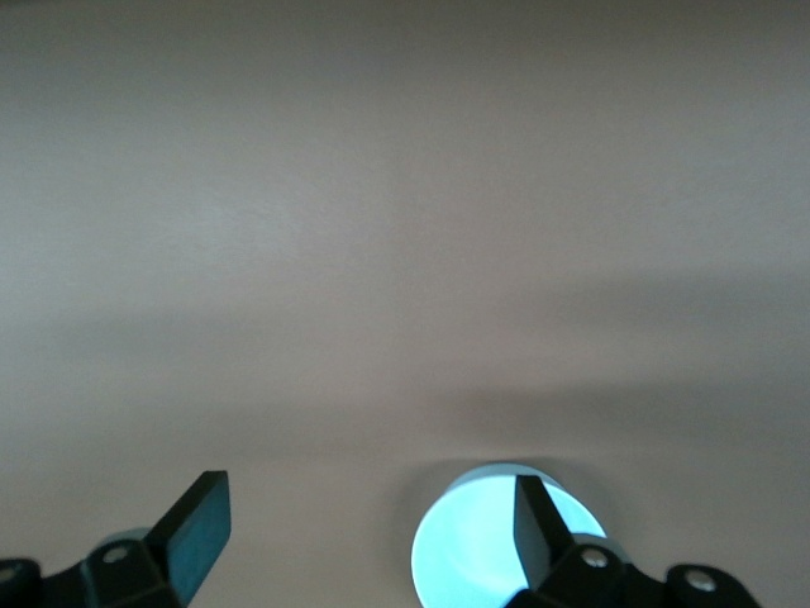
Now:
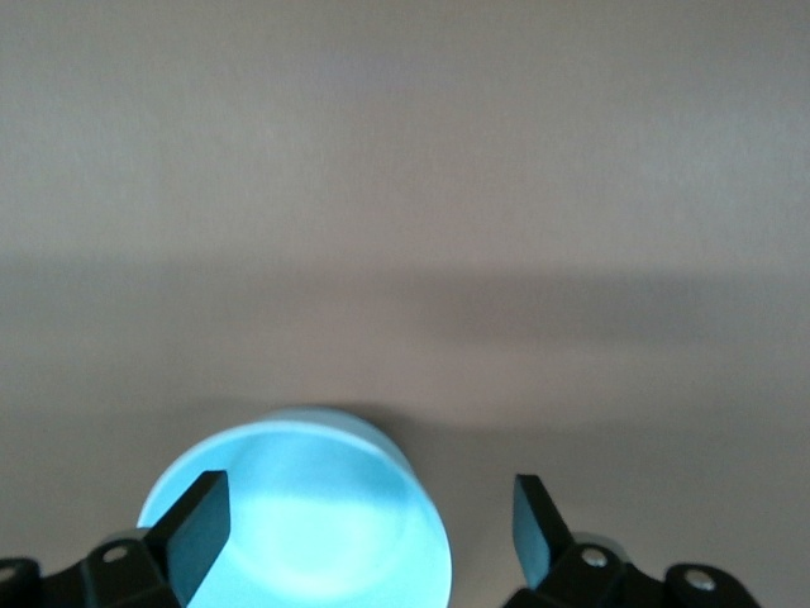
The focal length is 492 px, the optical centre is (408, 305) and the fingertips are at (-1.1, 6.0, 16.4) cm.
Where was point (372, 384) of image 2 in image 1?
[544, 442]
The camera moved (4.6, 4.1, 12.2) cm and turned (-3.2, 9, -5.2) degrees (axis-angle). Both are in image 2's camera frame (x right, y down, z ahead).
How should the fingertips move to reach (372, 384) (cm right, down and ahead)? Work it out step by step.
Match in image 1: (544, 442)
Lens distortion: small
Corrected for the turn = (544, 442) rotated by (3.2, -9, 5.2) degrees = (451, 417)
Parallax in x = 451 - 372 = 79 px
Pixels from centre = 451 - 408 = 43 px
Depth = (focal length * move right - pixels from centre * move ahead) / parallax = (492 * 4.6 - 43 * 12.2) / 79 = (2263.2 - 524.6) / 79 = 1738.6 / 79 = 22.0 cm
Right of the camera = (x - centre x) * depth / focal length = (372 - 408) * 22.0 / 492 = -1.6 cm
Down from the camera = (y - centre y) * depth / focal length = (384 - 305) * 22.0 / 492 = 3.5 cm
Offset = (right, down, depth) - fingertips = (-1.6, 3.5, 22.0) - (-1.1, 6.0, 16.4) = (-0.5, -2.5, 5.6) cm
Would the fingertips close on that exact spot? no
